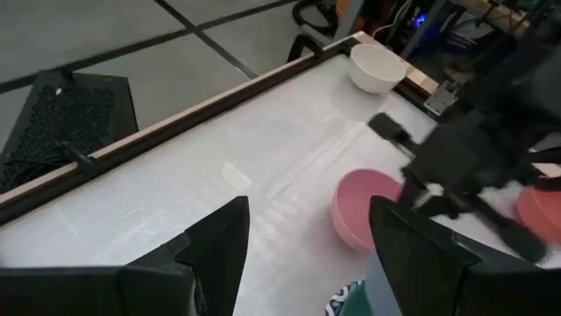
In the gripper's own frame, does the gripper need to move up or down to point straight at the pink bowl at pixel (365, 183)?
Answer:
It's down.
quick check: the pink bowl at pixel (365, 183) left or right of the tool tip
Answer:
It's right for the pink bowl at pixel (365, 183).
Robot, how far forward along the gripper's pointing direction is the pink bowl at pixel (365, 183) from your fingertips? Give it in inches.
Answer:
14.7 in forward.
